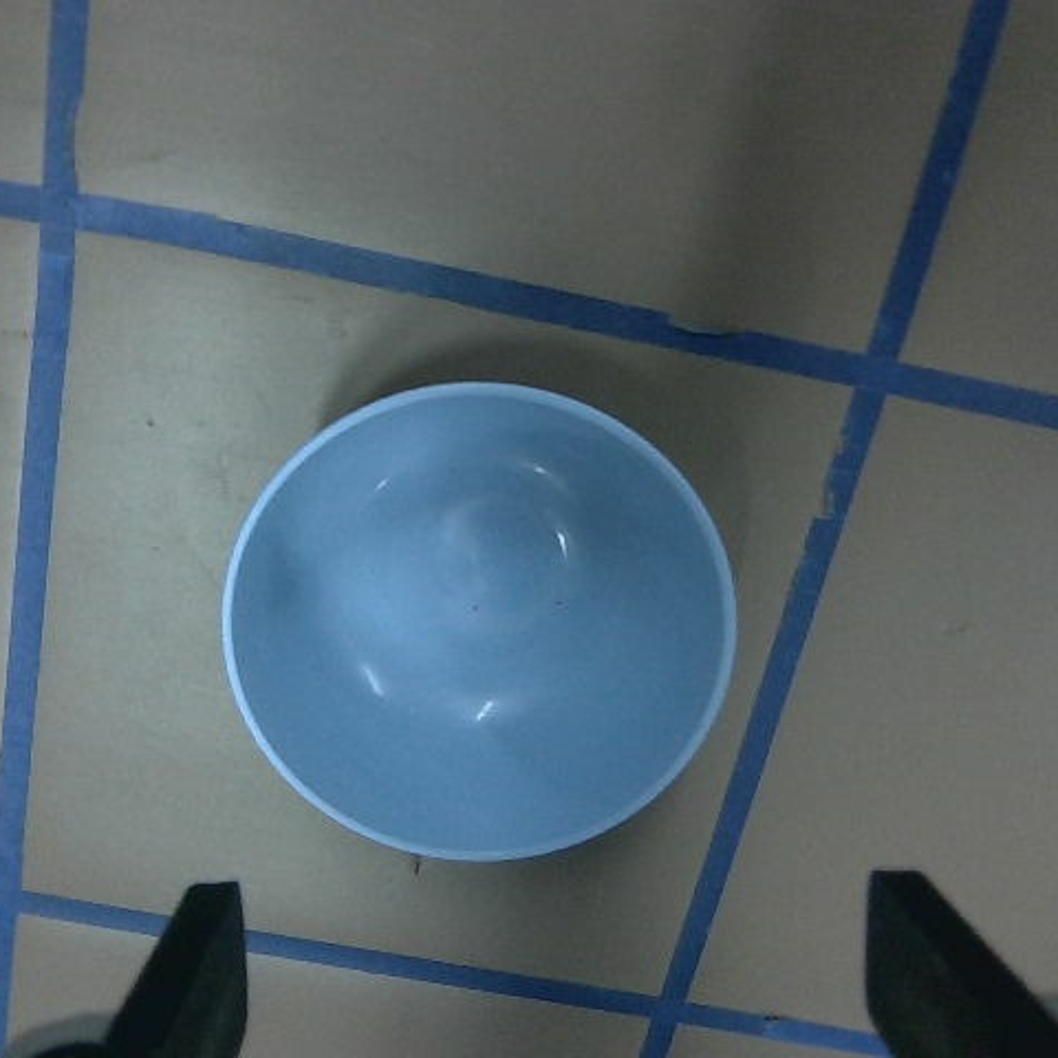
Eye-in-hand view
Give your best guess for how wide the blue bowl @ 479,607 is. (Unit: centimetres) 13.5
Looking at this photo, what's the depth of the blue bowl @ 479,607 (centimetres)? 32.1
